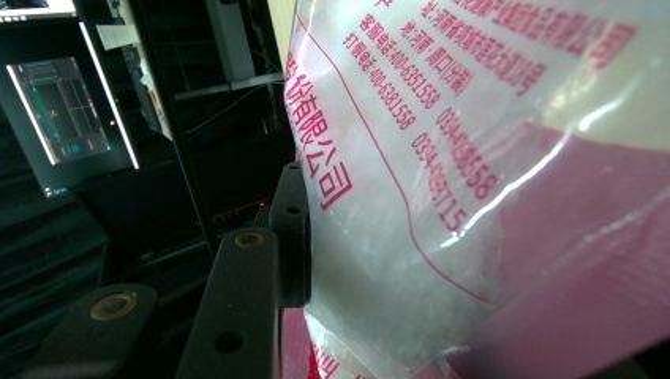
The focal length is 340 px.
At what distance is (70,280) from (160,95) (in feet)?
4.858

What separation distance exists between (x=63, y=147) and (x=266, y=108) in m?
0.982

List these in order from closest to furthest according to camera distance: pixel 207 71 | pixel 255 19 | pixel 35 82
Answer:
pixel 35 82 → pixel 207 71 → pixel 255 19

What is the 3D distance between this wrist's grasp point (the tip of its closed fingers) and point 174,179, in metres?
1.792

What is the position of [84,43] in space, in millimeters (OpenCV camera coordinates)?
(-1050, -616, 1428)

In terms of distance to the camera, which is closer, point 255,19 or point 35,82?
point 35,82

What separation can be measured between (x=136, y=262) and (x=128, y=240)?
132mm

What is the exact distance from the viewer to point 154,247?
1.941m

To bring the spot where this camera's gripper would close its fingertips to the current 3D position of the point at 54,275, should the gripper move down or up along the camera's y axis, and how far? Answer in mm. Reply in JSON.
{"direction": "down", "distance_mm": 469}

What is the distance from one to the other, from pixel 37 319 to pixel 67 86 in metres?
1.318

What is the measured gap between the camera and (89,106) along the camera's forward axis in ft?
4.842

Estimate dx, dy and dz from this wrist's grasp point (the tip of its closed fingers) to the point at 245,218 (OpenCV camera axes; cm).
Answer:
(-54.3, 17.2, 195.0)

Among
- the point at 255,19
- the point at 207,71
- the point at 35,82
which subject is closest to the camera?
the point at 35,82

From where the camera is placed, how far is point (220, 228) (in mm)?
1983

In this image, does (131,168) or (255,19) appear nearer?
(131,168)

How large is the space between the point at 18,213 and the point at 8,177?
0.190 m

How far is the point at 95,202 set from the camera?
1.630 metres

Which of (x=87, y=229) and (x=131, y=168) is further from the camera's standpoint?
(x=87, y=229)

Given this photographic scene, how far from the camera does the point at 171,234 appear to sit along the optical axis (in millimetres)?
1970

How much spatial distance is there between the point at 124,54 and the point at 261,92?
702mm

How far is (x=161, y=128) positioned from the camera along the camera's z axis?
1.384m

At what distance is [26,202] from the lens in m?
1.749

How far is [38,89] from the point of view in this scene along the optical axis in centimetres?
139.2

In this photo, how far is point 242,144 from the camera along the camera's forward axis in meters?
1.839

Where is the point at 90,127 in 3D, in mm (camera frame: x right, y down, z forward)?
(-1069, -275, 1493)

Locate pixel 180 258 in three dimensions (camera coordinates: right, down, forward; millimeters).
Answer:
(-861, 384, 1917)
